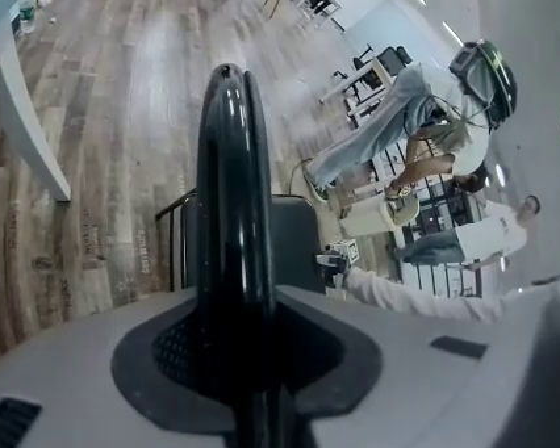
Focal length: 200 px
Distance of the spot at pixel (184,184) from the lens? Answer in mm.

840 mm

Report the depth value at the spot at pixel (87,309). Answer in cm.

51.4 cm

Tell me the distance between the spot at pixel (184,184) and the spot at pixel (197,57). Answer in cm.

99.2 cm

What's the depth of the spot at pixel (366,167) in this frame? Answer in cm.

240.1 cm

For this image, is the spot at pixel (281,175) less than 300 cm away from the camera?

yep

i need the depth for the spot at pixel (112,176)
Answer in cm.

61.5 cm

